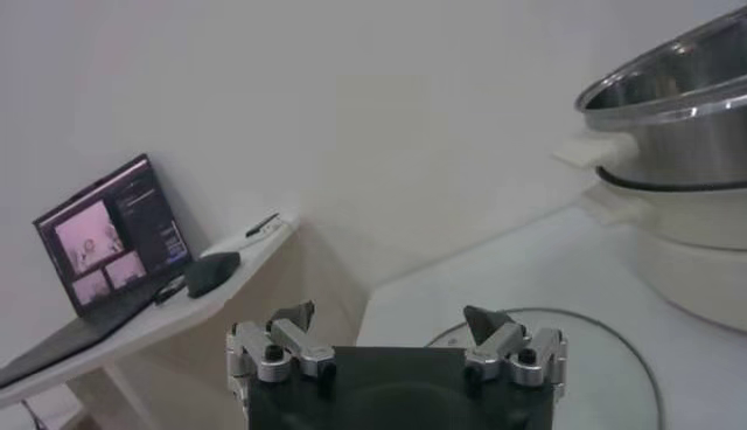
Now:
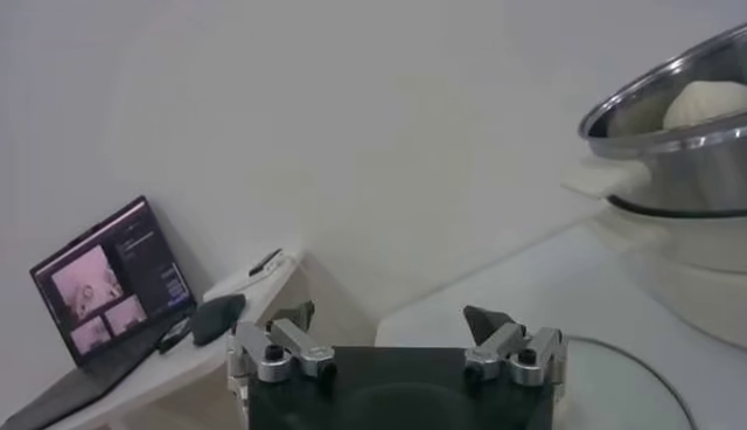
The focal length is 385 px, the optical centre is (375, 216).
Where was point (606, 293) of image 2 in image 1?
[592, 270]
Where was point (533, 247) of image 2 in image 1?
[528, 225]
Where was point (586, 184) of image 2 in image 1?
[576, 155]
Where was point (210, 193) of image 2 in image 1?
[211, 154]
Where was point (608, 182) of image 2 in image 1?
[595, 153]
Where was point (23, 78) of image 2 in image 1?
[28, 28]
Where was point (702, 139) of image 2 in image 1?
[693, 110]
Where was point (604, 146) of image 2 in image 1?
[596, 118]
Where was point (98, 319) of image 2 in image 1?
[99, 272]
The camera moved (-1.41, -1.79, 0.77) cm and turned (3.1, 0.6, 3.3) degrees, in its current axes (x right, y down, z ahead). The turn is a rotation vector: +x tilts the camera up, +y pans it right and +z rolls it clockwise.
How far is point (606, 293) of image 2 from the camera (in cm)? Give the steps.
Same point in image 1: (592, 270)
Lens distortion: small
Corrected for the turn = (592, 270) rotated by (-3.1, -0.6, -3.3) degrees = (592, 278)
Parallax in y = 278 - 293 = -15 px
Pixels from centre = 278 - 216 = 62 px
Depth = (focal length × move down - pixels from centre × move ahead) / parallax = (385 × (-1.79) - 62 × 0.77) / (-15) = (-689.15 - 47.74) / (-15) = -736.89 / (-15) = 49.1 cm
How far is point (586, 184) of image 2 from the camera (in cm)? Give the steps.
Same point in image 1: (576, 155)
Lens distortion: small
Corrected for the turn = (576, 155) rotated by (-3.1, -0.6, -3.3) degrees = (566, 165)
Parallax in x = 566 - 586 = -20 px
Pixels from centre = 566 - 375 = 191 px
Depth = (focal length × move right - pixels from centre × move ahead) / parallax = (385 × (-1.41) - 191 × 0.77) / (-20) = (-542.85 - 147.07) / (-20) = -689.92 / (-20) = 34.5 cm
